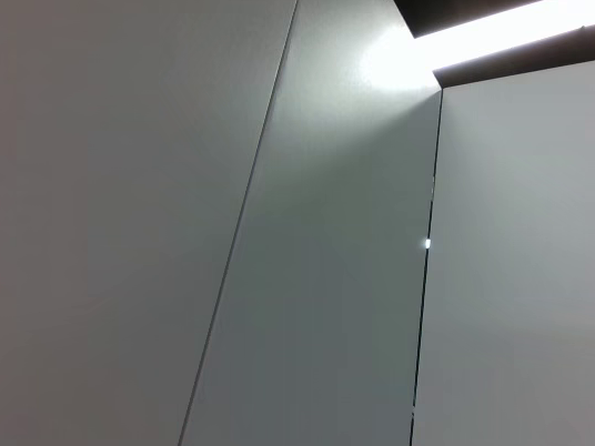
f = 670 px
what depth is the surface at [292, 330] at
[a] 98.2cm [b] 65.0cm
=> b
what depth is the surface at [541, 372] at
[a] 19.5cm [b] 80.6cm [c] 164.0cm [d] 39.6cm
=> b
what depth is the surface at [457, 24] at
[a] 277.4cm [b] 184.4cm [c] 81.5cm [d] 122.6cm
=> a
